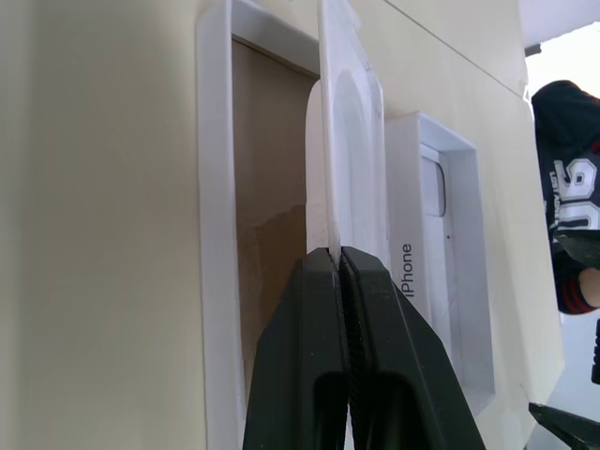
Does the white box at <218, 235> sit beyond the 7.6 cm mark from the camera? True or false?
True.

Tell which is farther away: the spot at pixel <465, 328> or the spot at pixel <188, 315>.
The spot at pixel <465, 328>.

Find the depth of the spot at pixel <209, 74>. Round it.
13 cm.

Depth difference? the spot at pixel <223, 226> vs. the spot at pixel <402, 317>. Round it.
5 cm.

Tell me the distance from the viewpoint to the spot at pixel <367, 287>. Round it.
7 cm.

What's the distance between the spot at pixel <11, 252> and the spot at pixel <209, 74>? Round it.
8 cm.

What's the spatial distance between the white box at <218, 235> and the spot at pixel <367, 287>? Round it.
6 cm.

